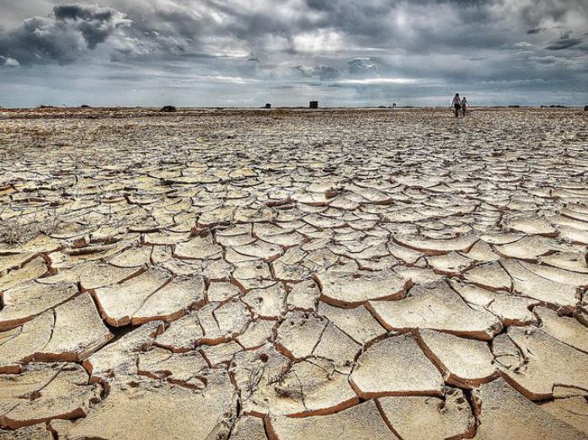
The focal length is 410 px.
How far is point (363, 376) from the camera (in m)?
0.90
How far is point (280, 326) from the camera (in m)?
1.05
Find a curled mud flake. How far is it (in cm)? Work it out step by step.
Pixel: (435, 313)
Opposite edges: (370, 303), (501, 324)
Apparent size = sqrt((501 - 370)^2 + (324 - 303)^2) = 133 px
True size ≈ 35.0 cm
Depth = focal length * true size / apparent size = 410 * 35.0 / 133 = 107.9 cm
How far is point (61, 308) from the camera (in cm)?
112.9
